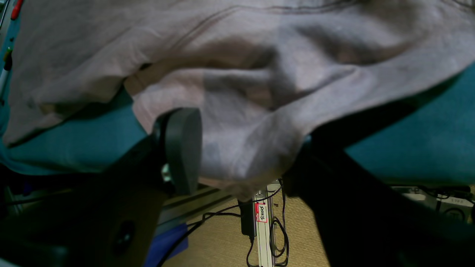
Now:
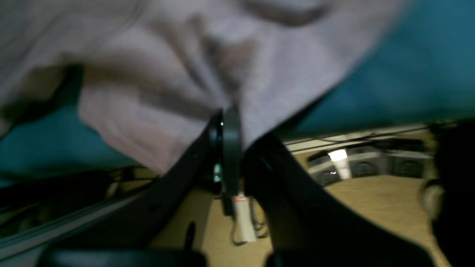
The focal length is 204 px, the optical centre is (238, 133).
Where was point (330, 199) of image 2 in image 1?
on the gripper
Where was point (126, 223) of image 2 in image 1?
on the gripper
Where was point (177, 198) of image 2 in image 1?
on the gripper
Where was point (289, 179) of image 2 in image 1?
on the gripper
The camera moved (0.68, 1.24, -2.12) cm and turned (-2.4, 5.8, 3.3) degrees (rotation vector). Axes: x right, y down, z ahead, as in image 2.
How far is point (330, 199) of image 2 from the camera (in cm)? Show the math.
Match in image 1: it moves with the camera, so can't triangulate
Estimated depth ≈ 6.0 cm
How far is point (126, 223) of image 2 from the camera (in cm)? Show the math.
Match in image 1: it moves with the camera, so can't triangulate
Estimated depth ≈ 5.2 cm
